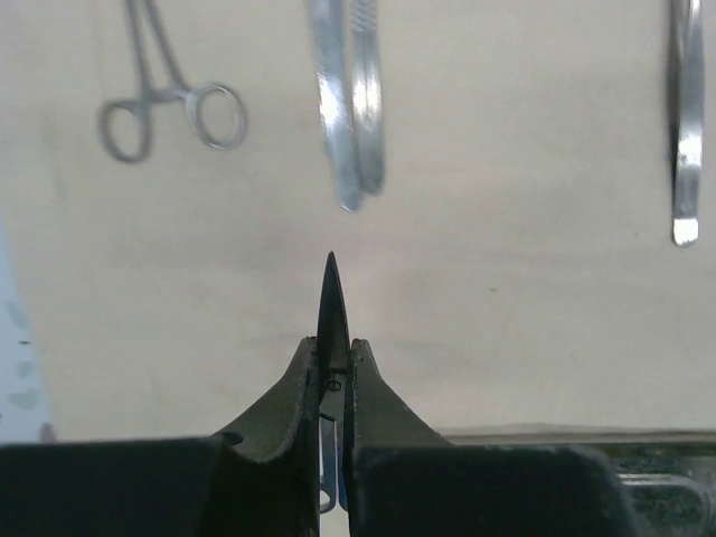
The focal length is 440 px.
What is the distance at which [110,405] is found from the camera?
0.861ft

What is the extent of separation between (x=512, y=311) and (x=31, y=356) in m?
0.277

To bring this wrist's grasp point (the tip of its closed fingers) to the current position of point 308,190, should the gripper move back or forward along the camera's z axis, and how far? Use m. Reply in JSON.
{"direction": "forward", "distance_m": 0.064}

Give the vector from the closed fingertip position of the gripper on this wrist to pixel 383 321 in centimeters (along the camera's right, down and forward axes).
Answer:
(1.8, 0.2, 8.3)

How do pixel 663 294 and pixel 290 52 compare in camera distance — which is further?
pixel 663 294

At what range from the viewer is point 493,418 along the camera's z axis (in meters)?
0.245

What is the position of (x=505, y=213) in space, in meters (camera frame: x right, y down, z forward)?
(0.067, -0.028, 0.209)

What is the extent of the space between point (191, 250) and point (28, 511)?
0.684 feet

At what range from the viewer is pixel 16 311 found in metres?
0.247

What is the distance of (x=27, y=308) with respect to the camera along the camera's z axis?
24.6cm

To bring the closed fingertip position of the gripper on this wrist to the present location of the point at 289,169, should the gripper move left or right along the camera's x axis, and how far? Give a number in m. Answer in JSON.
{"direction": "left", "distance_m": 0.028}

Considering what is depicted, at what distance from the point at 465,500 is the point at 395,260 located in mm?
190

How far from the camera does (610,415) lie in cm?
23.9

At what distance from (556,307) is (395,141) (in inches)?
4.58

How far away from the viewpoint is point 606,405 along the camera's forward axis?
23.8cm

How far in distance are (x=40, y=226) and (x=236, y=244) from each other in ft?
0.350

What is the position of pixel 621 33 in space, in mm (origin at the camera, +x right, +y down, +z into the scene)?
(108, -101, 182)

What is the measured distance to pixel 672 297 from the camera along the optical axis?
0.709ft

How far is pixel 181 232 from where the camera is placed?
8.78 inches

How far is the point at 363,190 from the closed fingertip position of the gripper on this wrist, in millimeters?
89

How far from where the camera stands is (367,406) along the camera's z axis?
0.287 ft

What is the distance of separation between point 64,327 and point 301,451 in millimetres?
248

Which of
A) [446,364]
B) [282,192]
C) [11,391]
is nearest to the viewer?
[282,192]

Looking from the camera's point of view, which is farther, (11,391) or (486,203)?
(11,391)

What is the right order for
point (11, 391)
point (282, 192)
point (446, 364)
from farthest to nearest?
point (11, 391), point (446, 364), point (282, 192)

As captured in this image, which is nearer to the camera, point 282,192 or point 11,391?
point 282,192

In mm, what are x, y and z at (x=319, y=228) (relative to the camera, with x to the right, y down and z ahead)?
(-23, -22, 217)
